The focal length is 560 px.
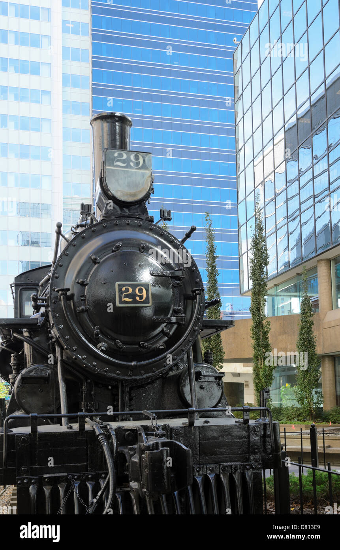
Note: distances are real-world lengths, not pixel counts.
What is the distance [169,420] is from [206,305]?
1429 millimetres

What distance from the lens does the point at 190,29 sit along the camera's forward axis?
57.8m

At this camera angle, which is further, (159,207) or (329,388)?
(159,207)

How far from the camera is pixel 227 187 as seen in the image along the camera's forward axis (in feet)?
180

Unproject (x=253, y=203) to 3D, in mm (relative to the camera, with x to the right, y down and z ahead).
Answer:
(4003, -3427, 26703)

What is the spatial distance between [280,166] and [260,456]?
20.3m

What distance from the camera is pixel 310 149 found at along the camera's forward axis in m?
21.2

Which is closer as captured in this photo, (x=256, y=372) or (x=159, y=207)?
(x=256, y=372)

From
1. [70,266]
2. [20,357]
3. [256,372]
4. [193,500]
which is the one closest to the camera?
[193,500]

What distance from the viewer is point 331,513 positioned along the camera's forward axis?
22.0 ft

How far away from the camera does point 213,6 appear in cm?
6078

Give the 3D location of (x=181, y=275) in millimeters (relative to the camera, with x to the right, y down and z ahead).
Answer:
(118, 2, 5734)

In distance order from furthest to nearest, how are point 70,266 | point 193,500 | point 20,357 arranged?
point 20,357, point 70,266, point 193,500

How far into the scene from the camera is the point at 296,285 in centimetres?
2325

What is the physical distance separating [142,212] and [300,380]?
14158 millimetres

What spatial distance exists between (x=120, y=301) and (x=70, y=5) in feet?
184

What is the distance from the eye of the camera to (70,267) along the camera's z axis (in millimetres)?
5512

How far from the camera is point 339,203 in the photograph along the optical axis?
61.7 feet

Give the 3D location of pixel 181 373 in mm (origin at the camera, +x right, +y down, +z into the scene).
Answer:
(115, 1024, 5828)

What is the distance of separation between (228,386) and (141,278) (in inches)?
985

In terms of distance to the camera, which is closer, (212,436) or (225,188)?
(212,436)

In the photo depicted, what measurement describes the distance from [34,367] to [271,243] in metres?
20.0

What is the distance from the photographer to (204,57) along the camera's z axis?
5781 cm
